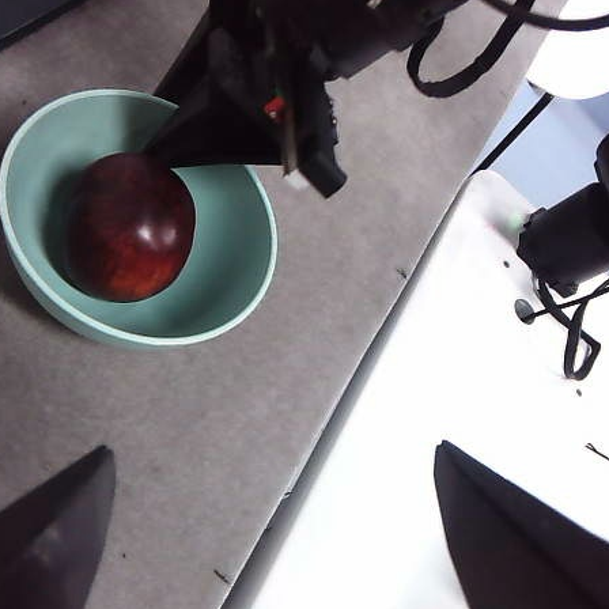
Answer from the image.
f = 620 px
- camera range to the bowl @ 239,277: 29.3 centimetres
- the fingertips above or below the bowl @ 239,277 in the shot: Below
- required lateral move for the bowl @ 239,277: Left
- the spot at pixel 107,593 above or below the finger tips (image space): Below
